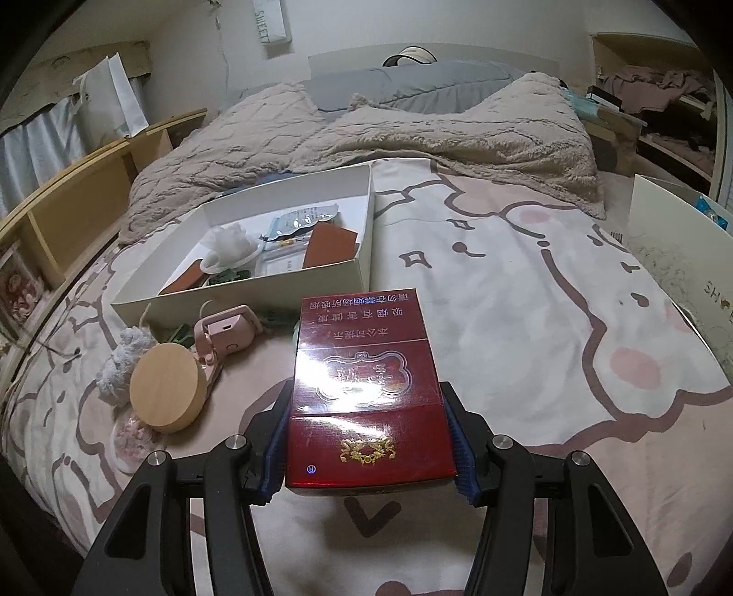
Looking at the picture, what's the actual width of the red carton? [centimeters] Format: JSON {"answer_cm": 5}
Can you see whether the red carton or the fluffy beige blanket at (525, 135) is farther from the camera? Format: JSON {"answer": "fluffy beige blanket"}
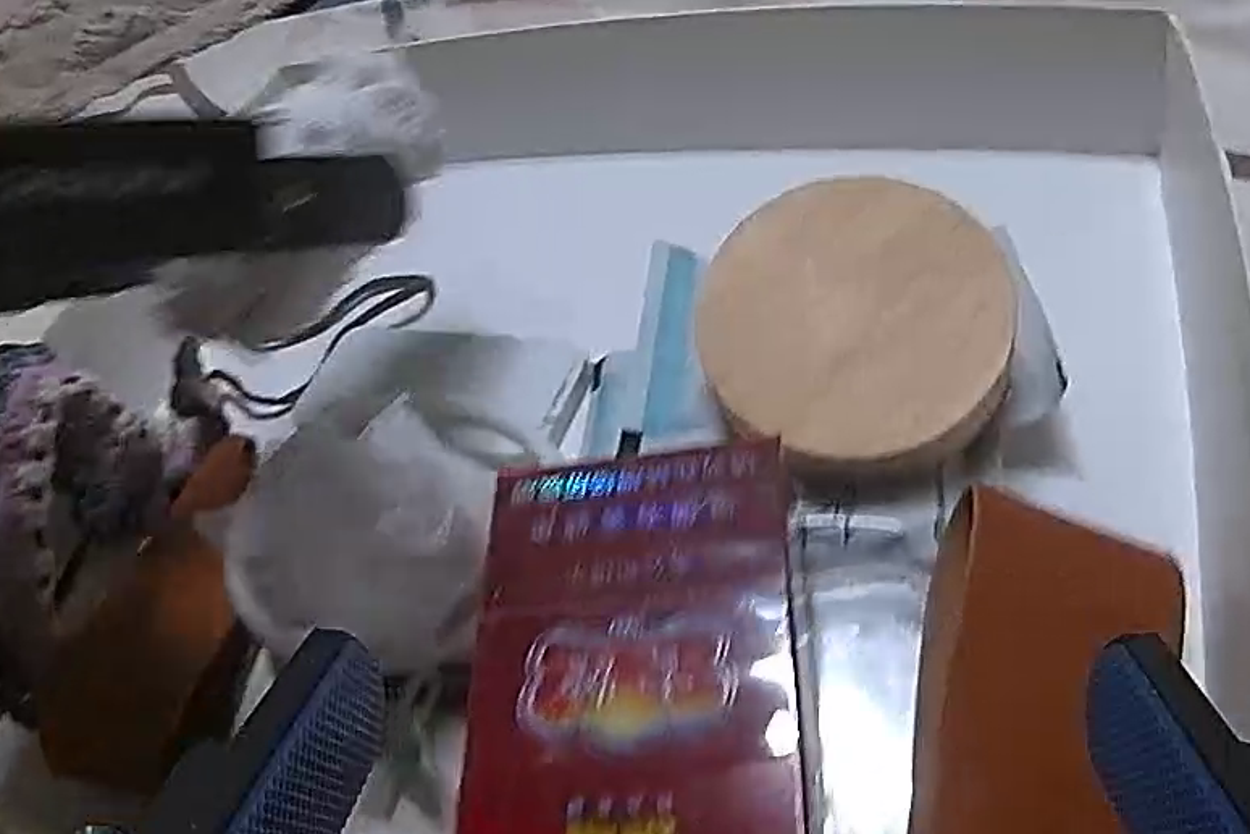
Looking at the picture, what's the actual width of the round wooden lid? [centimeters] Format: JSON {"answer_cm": 7}
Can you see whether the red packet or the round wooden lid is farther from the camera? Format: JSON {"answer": "round wooden lid"}
